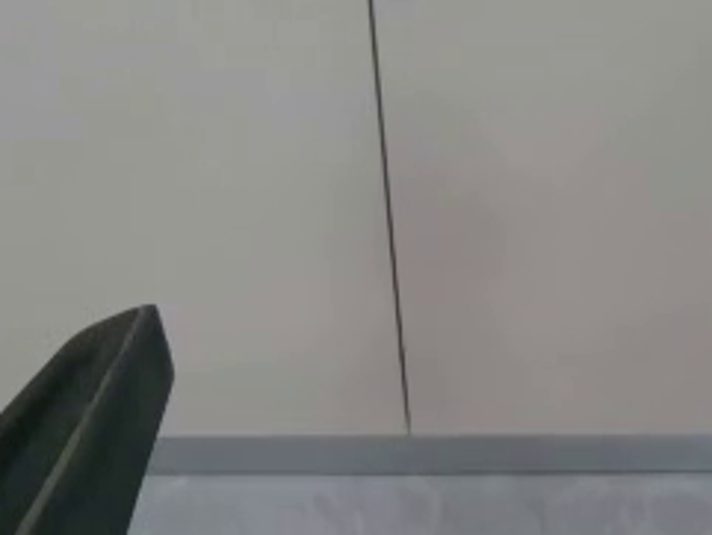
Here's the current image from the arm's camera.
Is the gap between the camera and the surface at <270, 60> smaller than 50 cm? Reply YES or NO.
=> NO
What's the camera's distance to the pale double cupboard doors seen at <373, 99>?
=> ~67.9 cm
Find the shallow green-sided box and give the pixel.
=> There isn't a shallow green-sided box in this view.
